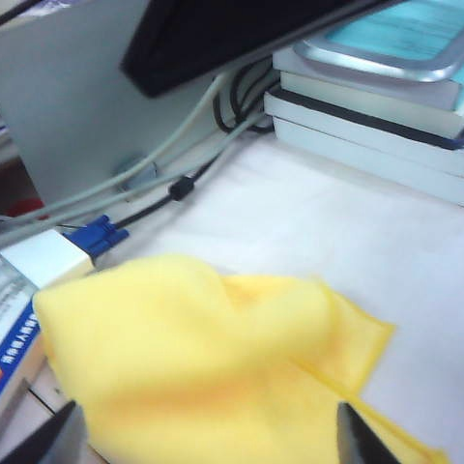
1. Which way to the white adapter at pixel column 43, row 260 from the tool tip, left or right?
Going by the photo, left.
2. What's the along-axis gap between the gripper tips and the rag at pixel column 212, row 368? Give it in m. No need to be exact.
Around 0.11 metres forward.
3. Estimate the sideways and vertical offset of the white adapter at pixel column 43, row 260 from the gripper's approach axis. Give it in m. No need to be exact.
Move the gripper 0.14 metres left and 0.09 metres down.
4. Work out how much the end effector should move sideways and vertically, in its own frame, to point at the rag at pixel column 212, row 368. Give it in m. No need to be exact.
To line the gripper up with the rag at pixel column 212, row 368 in its own frame, it should move 0.01 metres left and 0.10 metres down.
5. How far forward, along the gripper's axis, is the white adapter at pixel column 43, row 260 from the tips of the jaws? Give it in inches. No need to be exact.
About 8 inches, forward only.
